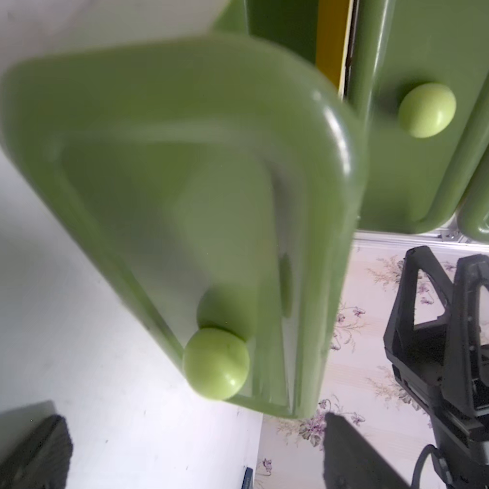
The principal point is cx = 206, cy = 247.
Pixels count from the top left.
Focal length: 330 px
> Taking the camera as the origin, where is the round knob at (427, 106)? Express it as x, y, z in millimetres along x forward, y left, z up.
(155, -107, 63)
